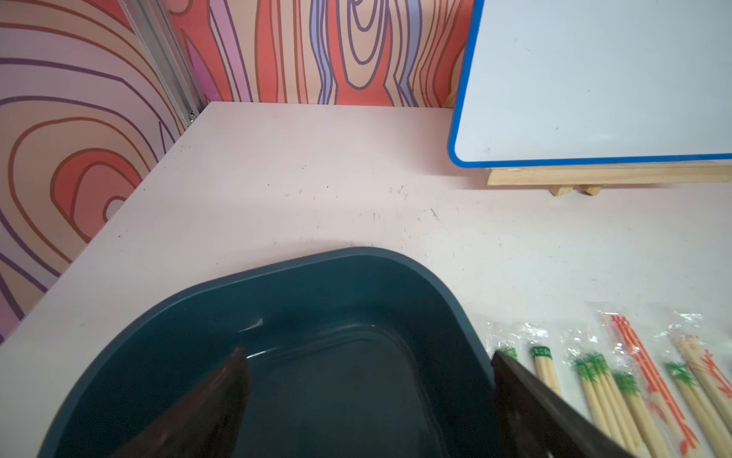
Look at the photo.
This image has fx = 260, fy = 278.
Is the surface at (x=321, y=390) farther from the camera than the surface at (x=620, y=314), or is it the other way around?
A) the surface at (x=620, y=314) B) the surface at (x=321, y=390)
A)
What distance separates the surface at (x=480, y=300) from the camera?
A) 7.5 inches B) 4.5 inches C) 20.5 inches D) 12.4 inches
A)
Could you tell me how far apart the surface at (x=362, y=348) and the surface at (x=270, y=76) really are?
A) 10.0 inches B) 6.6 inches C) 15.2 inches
C)
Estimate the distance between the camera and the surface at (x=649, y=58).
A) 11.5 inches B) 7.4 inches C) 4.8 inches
B)
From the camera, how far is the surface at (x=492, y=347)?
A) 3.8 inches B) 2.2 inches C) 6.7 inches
C)
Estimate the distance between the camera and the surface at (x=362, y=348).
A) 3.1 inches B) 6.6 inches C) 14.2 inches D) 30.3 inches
B)
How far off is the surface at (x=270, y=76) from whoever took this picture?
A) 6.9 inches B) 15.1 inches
B)
